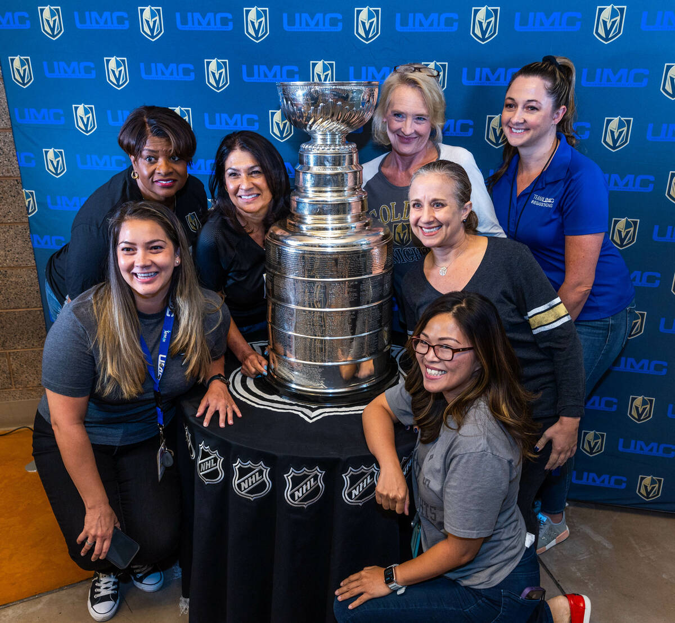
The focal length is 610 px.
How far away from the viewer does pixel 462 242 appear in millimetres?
1722

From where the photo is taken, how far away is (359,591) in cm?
153

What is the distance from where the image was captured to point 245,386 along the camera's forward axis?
1.88 metres

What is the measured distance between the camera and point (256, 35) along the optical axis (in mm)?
2412

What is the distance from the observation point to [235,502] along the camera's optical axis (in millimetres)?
1638

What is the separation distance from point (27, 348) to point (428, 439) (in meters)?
2.40

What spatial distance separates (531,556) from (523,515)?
0.27 meters

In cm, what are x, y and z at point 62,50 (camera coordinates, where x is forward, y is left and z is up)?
(255, 115, 109)

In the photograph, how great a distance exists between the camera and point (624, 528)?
2.61m

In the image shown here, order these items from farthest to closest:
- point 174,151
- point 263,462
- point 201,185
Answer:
point 201,185 → point 174,151 → point 263,462

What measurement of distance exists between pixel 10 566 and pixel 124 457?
76cm

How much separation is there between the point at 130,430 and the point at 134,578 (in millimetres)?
615

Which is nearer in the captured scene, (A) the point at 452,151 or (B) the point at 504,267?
(B) the point at 504,267

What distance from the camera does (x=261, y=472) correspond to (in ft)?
5.20

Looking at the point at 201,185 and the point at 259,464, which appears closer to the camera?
the point at 259,464

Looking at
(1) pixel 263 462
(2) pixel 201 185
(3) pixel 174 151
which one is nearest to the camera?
(1) pixel 263 462

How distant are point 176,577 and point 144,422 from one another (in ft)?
2.21

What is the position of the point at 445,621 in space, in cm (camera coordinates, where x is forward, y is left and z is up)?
(148, -26, -75)

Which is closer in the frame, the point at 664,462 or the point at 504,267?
the point at 504,267

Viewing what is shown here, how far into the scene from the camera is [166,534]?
204cm

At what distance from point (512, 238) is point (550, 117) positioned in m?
0.42

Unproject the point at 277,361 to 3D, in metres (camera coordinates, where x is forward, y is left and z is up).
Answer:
(1.85, 0.18, -0.15)

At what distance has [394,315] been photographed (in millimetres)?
2652
